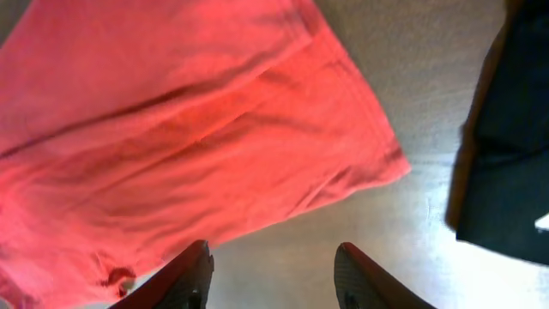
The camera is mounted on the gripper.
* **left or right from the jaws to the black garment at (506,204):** right
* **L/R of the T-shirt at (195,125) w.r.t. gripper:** left
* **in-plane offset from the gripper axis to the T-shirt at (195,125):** 80 millimetres left, then 22 millimetres down
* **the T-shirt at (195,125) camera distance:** 286 millimetres
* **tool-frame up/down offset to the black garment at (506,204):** 62 millimetres down
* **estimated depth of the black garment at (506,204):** 227 millimetres
